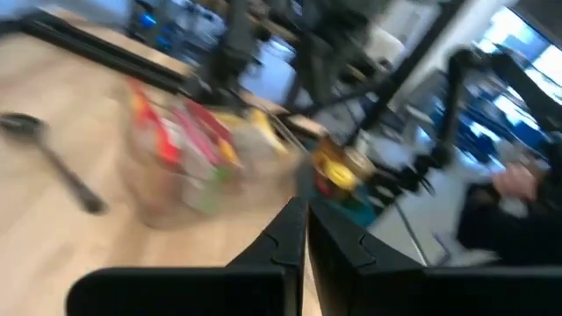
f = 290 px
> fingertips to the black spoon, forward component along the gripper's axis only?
25.4 cm
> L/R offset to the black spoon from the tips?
left: 34.1 cm
